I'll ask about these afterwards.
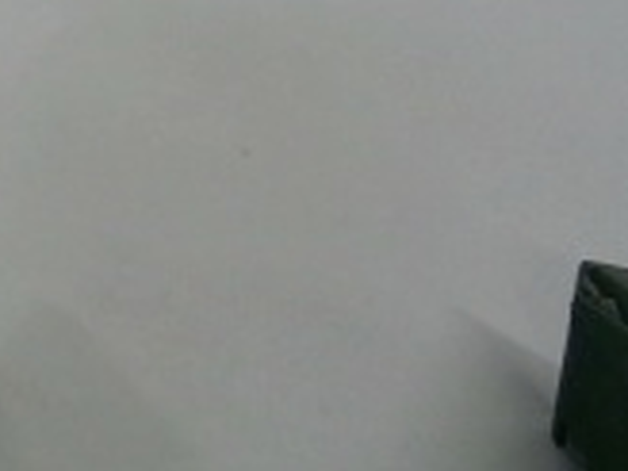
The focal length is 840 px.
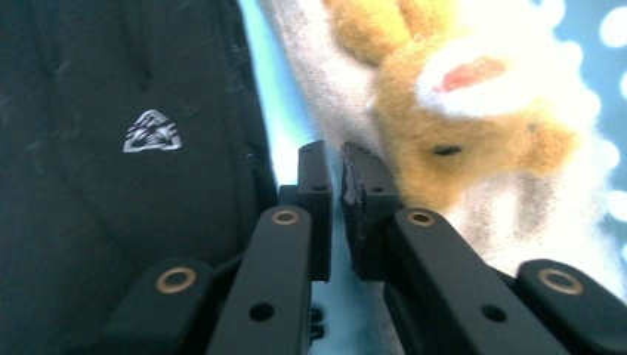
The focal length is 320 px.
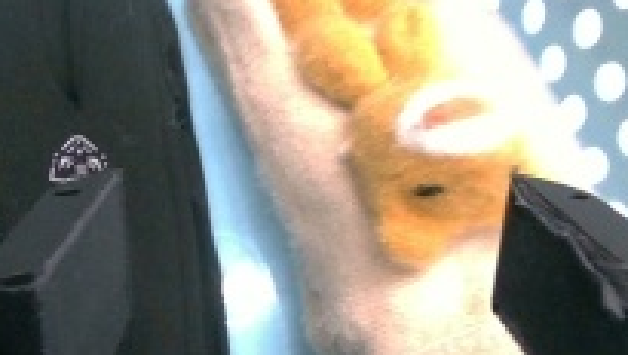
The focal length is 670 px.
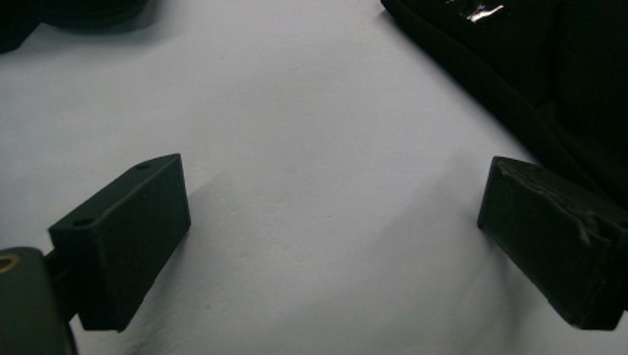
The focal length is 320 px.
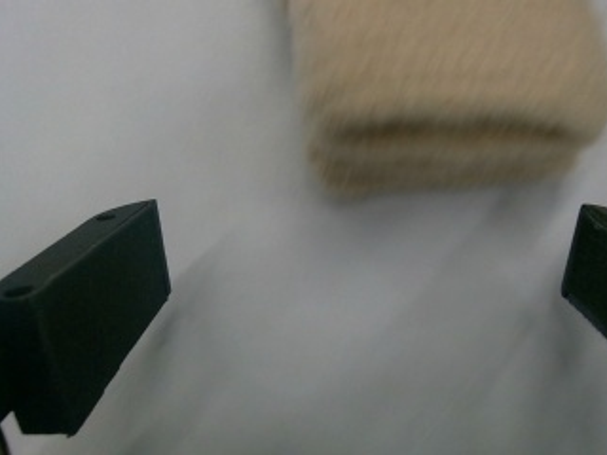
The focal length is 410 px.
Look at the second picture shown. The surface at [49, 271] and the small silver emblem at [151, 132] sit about 46 millimeters from each other.
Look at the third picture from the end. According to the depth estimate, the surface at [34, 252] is 78 millimeters from the camera.
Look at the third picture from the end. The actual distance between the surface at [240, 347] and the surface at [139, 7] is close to 95 millimeters.
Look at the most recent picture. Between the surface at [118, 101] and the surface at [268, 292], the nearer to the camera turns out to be the surface at [268, 292].
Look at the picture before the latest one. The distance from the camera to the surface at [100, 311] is 61 millimeters.
